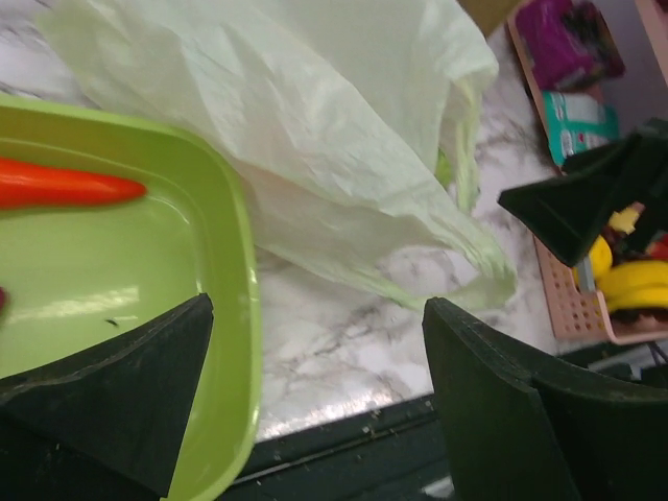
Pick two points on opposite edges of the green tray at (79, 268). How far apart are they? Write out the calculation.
Physical span: about 18.7 cm
Edge pixels: (10, 297), (258, 297)
Apparent span = 258 - 10 = 248 px
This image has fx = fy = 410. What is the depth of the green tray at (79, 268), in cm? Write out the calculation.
Distance from the camera = focal length * physical span / apparent span = 410 * 18.7 / 248 = 30.9 cm
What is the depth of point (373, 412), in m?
0.42
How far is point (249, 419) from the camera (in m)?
0.29
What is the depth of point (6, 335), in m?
0.30
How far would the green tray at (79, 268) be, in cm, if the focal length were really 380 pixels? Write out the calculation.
Distance from the camera = focal length * physical span / apparent span = 380 * 18.7 / 248 = 28.7 cm
